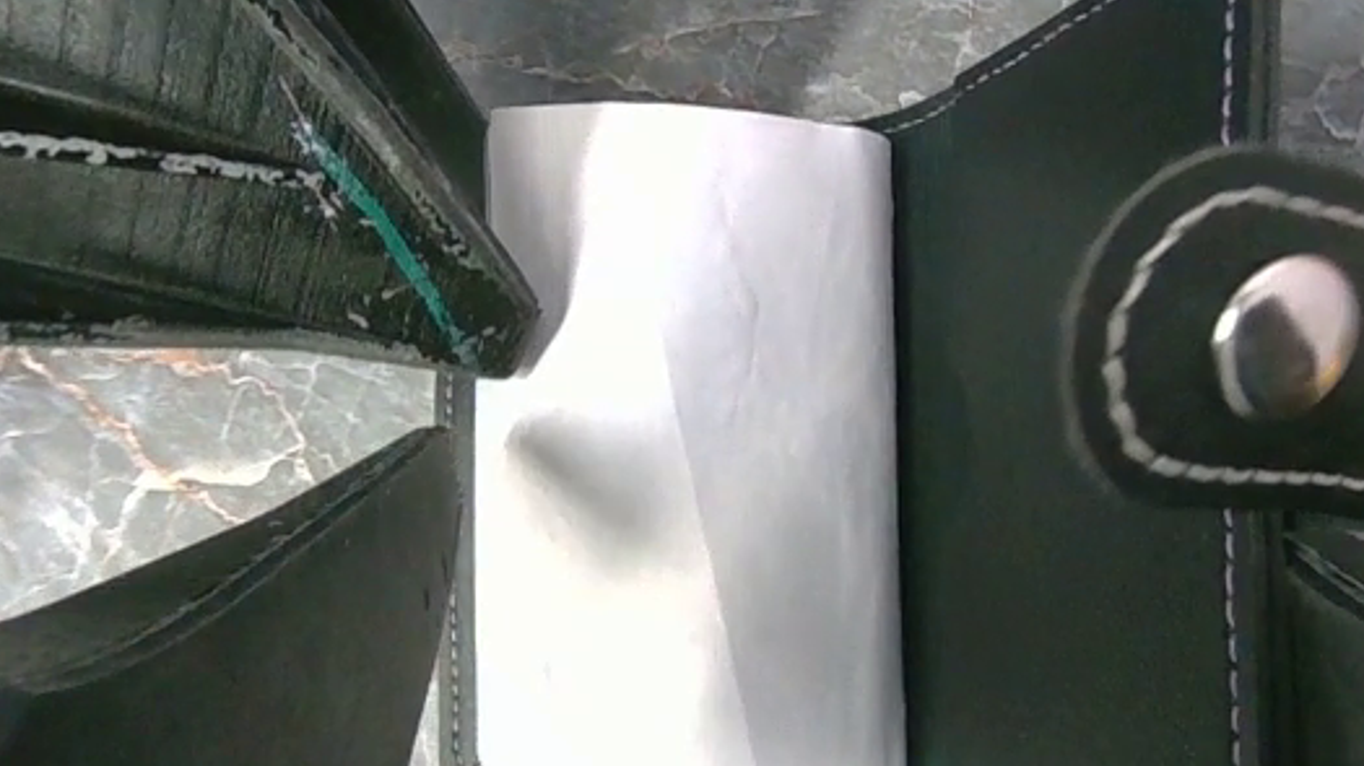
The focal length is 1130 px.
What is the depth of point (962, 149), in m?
0.15
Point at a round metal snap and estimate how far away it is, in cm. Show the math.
Pixel: (1284, 331)
Opposite edges: (1284, 258), (1284, 416)
Apparent size = 416 - 258 = 158 px
Actual size: about 1.3 cm
Distance = focal length * actual size / apparent size = 1130 * 1.3 / 158 = 9.3 cm
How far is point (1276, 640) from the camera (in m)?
0.10
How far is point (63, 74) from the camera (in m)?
0.12
